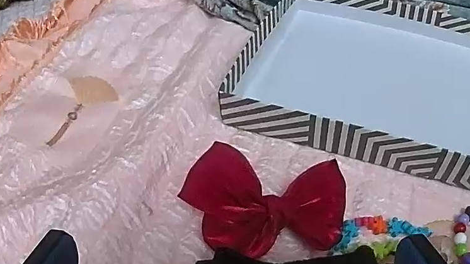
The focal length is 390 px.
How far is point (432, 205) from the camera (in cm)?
26.4
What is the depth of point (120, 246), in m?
0.24
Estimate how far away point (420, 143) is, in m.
0.26
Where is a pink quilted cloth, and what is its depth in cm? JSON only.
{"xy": [77, 126], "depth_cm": 34.9}
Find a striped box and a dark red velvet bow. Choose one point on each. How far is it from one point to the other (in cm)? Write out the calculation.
Striped box: at (423, 160), depth ≈ 26.6 cm
Dark red velvet bow: at (245, 220), depth ≈ 23.5 cm
Difference in the image plane ≈ 13.8 cm
Depth difference = 26.6 - 23.5 = 3.1 cm
Straight-line distance = √(difference in the image plane² + depth difference²) = √(13.8² + 3.1²) = 14.1 cm
